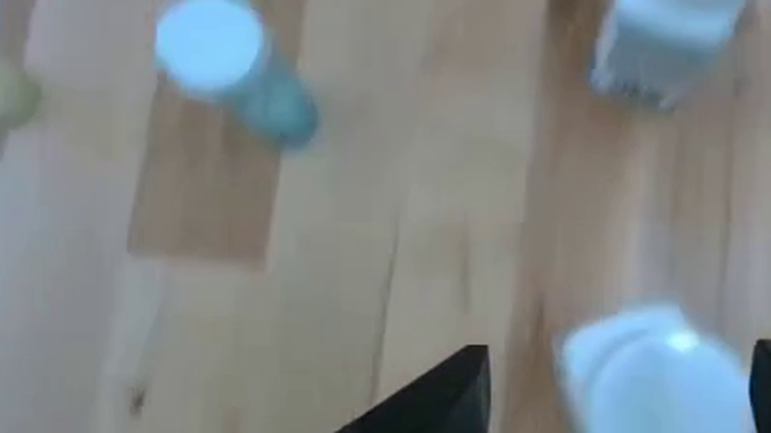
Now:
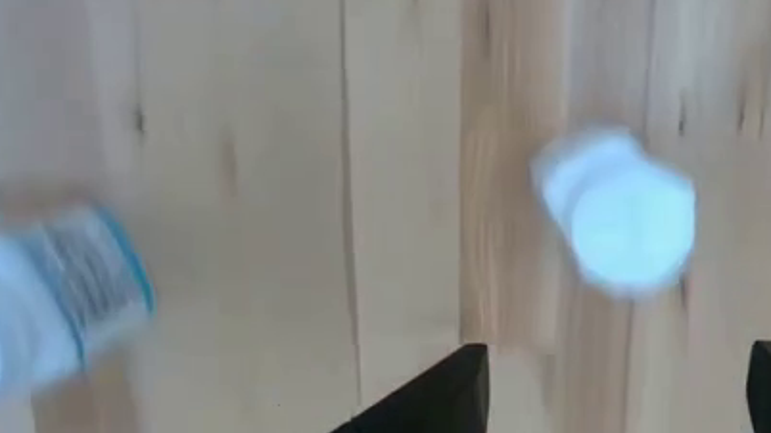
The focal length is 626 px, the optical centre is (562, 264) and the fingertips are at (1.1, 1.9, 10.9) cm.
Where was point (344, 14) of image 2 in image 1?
[387, 298]
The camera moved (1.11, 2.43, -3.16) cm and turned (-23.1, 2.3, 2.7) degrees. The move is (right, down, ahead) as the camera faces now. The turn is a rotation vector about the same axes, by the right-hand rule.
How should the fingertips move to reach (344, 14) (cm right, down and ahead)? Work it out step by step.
Match in image 1: (387, 298)
Lens distortion: small, but there's too little parallax to triangulate reliably
Estimated depth ≈ 23.5 cm
Right of the camera ≈ -8.3 cm
Down from the camera ≈ -9.5 cm
Offset = (right, down, depth) - fingertips = (-8.3, -9.5, 23.5) - (1.1, 1.9, 10.9) = (-9.4, -11.4, 12.6) cm
Between the fingers? no
